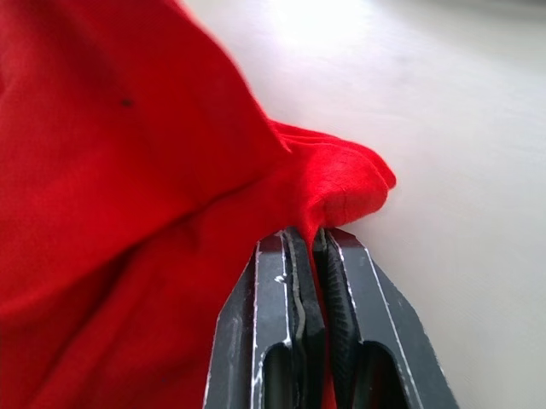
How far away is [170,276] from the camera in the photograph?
0.327ft

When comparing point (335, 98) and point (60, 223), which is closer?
point (60, 223)

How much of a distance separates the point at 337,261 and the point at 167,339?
53mm

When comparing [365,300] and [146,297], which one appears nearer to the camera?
[365,300]

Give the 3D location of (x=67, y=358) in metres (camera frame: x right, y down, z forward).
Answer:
(-0.055, 0.041, 0.088)

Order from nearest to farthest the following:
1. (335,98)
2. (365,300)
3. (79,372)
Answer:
1. (365,300)
2. (79,372)
3. (335,98)

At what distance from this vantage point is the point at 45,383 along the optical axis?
85 millimetres

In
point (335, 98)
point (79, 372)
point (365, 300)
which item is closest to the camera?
point (365, 300)

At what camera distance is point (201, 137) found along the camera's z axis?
10.5cm

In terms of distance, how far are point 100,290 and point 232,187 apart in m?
0.049

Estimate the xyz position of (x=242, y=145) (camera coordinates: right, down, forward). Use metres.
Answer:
(-0.010, -0.019, 0.107)

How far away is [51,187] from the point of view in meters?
0.097

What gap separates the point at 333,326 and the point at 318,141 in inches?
2.64

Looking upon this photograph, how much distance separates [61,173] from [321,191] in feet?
0.255

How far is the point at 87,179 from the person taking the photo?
10.1 centimetres

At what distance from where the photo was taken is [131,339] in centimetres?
9.1

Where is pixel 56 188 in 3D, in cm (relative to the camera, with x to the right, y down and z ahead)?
(-6.4, -0.4, 9.8)

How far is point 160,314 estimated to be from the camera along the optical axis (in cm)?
9.4

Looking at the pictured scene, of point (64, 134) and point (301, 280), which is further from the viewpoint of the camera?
point (64, 134)

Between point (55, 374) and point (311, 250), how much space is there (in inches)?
2.93

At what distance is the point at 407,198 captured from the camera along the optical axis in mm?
106

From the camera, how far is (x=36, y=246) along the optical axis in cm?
9.1
